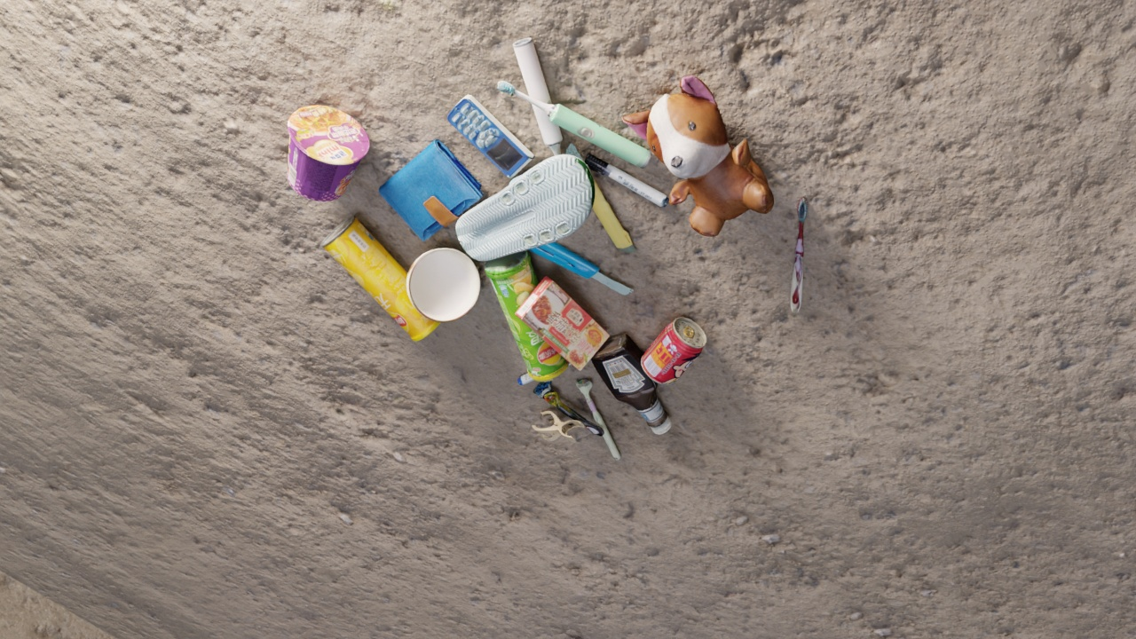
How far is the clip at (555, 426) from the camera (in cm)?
140.6
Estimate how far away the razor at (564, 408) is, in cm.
139.7
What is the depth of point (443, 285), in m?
1.228
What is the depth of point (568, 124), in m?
1.049
